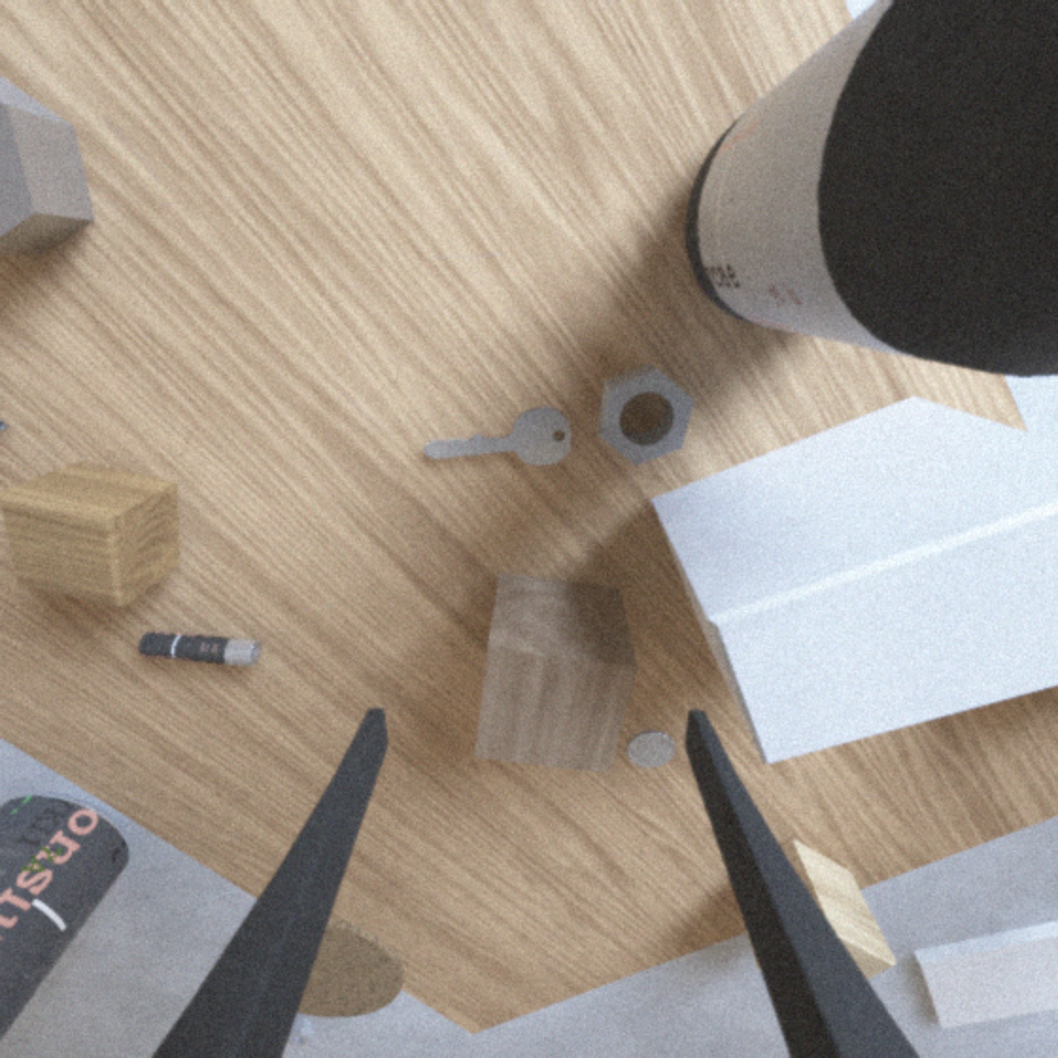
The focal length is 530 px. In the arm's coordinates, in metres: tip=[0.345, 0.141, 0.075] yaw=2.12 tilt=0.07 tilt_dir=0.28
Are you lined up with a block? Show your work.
Block: pixel (875, 575)
Going straight down, the gripper lands at: (540, 541)
Gap right in the picture ≈ 0.072 m
Gap up in the picture ≈ 0.030 m, after correcting for the viewing angle (in raw pixels, the point is below the landing spot)
Picture right, in the arm's axes = (cos(yaw), sin(yaw)) = (cos(2.12), sin(2.12)) = (-0.522, 0.853)
Picture up, in the arm's axes = (-sin(yaw), cos(yaw)) = (-0.853, -0.522)
Move = gap right × picture right + gap up × picture up = 0.072 × (-0.522, 0.853) + 0.030 × (-0.853, -0.522) = (-0.063, 0.046) m
Target = tip + move = (0.345, 0.141) + (-0.063, 0.046) = (0.282, 0.187) m
Distance to move = √((-0.063)² + 0.046²) = 0.078 m
Lined up (within 0.02 m)? 0.078 ≥ 0.02, so no
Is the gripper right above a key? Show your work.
Key: pixel (522, 439)
Going straight down, the gripper lands at: (540, 541)
Gap right in the picture ≈ -0.006 m
Gap up in the picture ≈ 0.040 m
Picture right, in the arm's axes = (cos(yaw), sin(yaw)) = (cos(2.12), sin(2.12)) = (-0.522, 0.853)
Picture up, in the arm's axes = (-sin(yaw), cos(yaw)) = (-0.853, -0.522)
Move = gap right × picture right + gap up × picture up = -0.006 × (-0.522, 0.853) + 0.040 × (-0.853, -0.522) = (-0.031, -0.026) m
Target = tip + move = (0.345, 0.141) + (-0.031, -0.026) = (0.314, 0.115) m
Distance to move = √((-0.031)² + (-0.026)²) = 0.040 m
Lined up (within 0.02 m)? 0.040 ≥ 0.02, so no
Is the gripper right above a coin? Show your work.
Coin: pixel (650, 749)
Going straight down, the gripper lands at: (540, 541)
Gap right in the picture ≈ 0.049 m
Gap up in the picture ≈ -0.102 m
Picture right, in the arm's axes = (cos(yaw), sin(yaw)) = (cos(2.12), sin(2.12)) = (-0.522, 0.853)
Picture up, in the arm's axes = (-sin(yaw), cos(yaw)) = (-0.853, -0.522)
Move = gap right × picture right + gap up × picture up = 0.049 × (-0.522, 0.853) + (-0.102) × (-0.853, -0.522) = (0.061, 0.095) m
Target = tip + move = (0.345, 0.141) + (0.061, 0.095) = (0.406, 0.236) m
Distance to move = √(0.061² + 0.095²) = 0.113 m
Lined up (within 0.02 m)? 0.113 ≥ 0.02, so no
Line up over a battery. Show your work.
Battery: pixel (201, 648)
Going straight down, the gripper lands at: (540, 541)
Gap right in the picture ≈ -0.133 m
Gap up in the picture ≈ -0.044 m
Picture right, in the arm's axes = (cos(yaw), sin(yaw)) = (cos(2.12), sin(2.12)) = (-0.522, 0.853)
Picture up, in the arm's axes = (-sin(yaw), cos(yaw)) = (-0.853, -0.522)
Move = gap right × picture right + gap up × picture up = -0.133 × (-0.522, 0.853) + (-0.044) × (-0.853, -0.522) = (0.107, -0.090) m
Target = tip + move = (0.345, 0.141) + (0.107, -0.090) = (0.452, 0.051) m
Distance to move = √(0.107² + (-0.090)²) = 0.140 m
Lined up already (within 0.02 m)? 0.140 ≥ 0.02, so no
